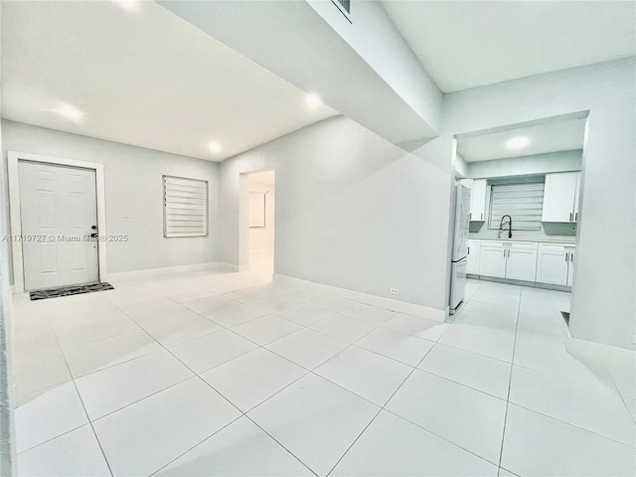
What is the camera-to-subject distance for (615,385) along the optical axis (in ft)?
7.25

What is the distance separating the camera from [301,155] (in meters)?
4.88

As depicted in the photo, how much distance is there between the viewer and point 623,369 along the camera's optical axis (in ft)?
8.00

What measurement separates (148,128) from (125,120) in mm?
357

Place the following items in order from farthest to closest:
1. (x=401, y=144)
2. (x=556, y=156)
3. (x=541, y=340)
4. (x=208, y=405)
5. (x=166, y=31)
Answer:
1. (x=556, y=156)
2. (x=401, y=144)
3. (x=541, y=340)
4. (x=166, y=31)
5. (x=208, y=405)

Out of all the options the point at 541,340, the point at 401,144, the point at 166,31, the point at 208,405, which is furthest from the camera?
the point at 401,144

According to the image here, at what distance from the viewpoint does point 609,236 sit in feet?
8.36

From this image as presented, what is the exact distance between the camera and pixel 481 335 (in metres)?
3.04

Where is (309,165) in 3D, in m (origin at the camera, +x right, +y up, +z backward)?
(-0.14, 1.23, -4.75)

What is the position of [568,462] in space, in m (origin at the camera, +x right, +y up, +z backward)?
(1.39, -1.24, -1.56)

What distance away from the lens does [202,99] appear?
11.8 feet

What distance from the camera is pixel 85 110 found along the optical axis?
3811 millimetres

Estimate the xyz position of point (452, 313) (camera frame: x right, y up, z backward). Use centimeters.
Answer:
(175, -97, -366)

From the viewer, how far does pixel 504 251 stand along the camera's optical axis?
541 cm

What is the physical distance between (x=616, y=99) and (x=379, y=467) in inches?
138

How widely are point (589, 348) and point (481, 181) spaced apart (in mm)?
4039

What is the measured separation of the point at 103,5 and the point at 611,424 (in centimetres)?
463

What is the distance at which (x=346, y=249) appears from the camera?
4.30m

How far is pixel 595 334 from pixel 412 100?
2.76 metres

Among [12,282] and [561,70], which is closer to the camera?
[561,70]

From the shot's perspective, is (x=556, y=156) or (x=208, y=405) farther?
(x=556, y=156)

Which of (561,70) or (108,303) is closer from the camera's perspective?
(561,70)

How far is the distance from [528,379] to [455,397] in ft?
2.41
